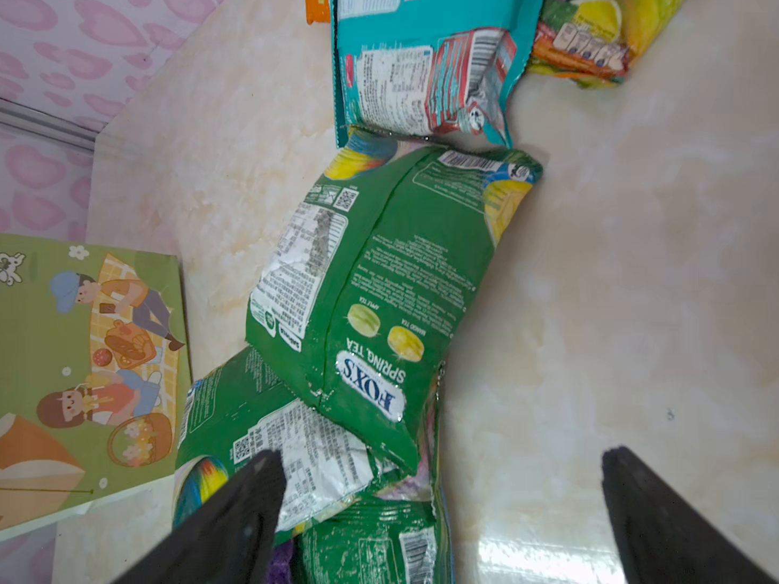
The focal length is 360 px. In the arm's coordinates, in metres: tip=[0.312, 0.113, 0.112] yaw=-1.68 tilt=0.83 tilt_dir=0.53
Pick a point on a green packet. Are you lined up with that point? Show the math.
Green packet: at (366, 291)
Where the gripper would land if lowered straight down: (548, 404)
Error right in the image: about -0.067 m
Error up in the image: about 0.051 m
Image right, in the arm's axes = (cos(yaw), sin(yaw)) = (cos(-1.68), sin(-1.68)) = (-0.109, -0.994)
Image up, in the arm's axes = (-sin(yaw), cos(yaw)) = (0.994, -0.109)
Move = error right * image right + error up * image up = -0.067 * (-0.109, -0.994) + 0.051 * (0.994, -0.109) = (0.058, 0.061) m
Goal = tip + move = (0.312, 0.113) + (0.058, 0.061) = (0.370, 0.174) m
Length of the move = sqrt(0.058^2 + 0.061^2) = 0.084 m
Lined up (within 0.02 m)? 0.084 >= 0.02, so no
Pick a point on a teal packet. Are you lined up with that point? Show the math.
Teal packet: at (434, 17)
Where the gripper would land if lowered straight down: (548, 404)
Error right in the image: about -0.040 m
Error up in the image: about 0.194 m
Image right, in the arm's axes = (cos(yaw), sin(yaw)) = (cos(-1.68), sin(-1.68)) = (-0.109, -0.994)
Image up, in the arm's axes = (-sin(yaw), cos(yaw)) = (0.994, -0.109)
Move = error right * image right + error up * image up = -0.040 * (-0.109, -0.994) + 0.194 * (0.994, -0.109) = (0.197, 0.019) m
Goal = tip + move = (0.312, 0.113) + (0.197, 0.019) = (0.509, 0.132) m
Length of the move = sqrt(0.197^2 + 0.019^2) = 0.198 m
Lined up (within 0.02 m)? 0.198 >= 0.02, so no
